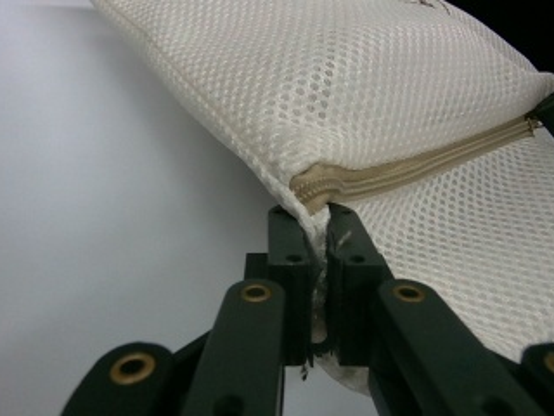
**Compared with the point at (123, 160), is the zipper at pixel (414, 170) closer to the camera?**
yes

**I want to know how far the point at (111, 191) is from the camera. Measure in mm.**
Around 184 millimeters.

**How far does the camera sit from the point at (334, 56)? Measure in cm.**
Looks like 14 centimeters.

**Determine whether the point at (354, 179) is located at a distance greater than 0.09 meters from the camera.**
yes

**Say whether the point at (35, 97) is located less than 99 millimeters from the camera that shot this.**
no

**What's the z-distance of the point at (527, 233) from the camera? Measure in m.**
It's roughly 0.14 meters from the lens.

